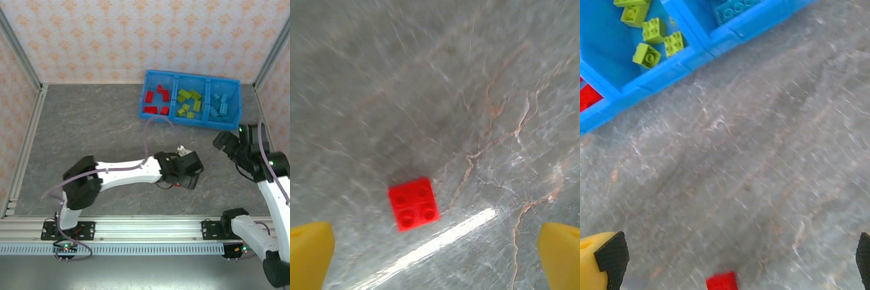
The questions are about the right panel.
(1) what is distance of the red brick @ (723, 287) to the camera
a. 9.8 centimetres
b. 31.6 centimetres
c. 17.6 centimetres
d. 56.7 centimetres
Solution: b
(2) I want to know how far the point at (796, 106) is from the red brick @ (723, 287).
a. 23.9 centimetres
b. 15.6 centimetres
Solution: a
(3) Tell me the distance from the camera to the point at (796, 106).
a. 32.6 centimetres
b. 15.0 centimetres
Solution: a
(4) Which is farther from the spot the photo was taken from, the point at (748, 184) or the point at (587, 97)?
a. the point at (748, 184)
b. the point at (587, 97)
Solution: b
(5) The point at (587, 97) is how far from the point at (773, 82)?
a. 31.5 centimetres
b. 63.2 centimetres
Solution: a
(6) In this picture, how far from the camera is the point at (773, 82)?
a. 23.5 centimetres
b. 34.4 centimetres
Solution: b
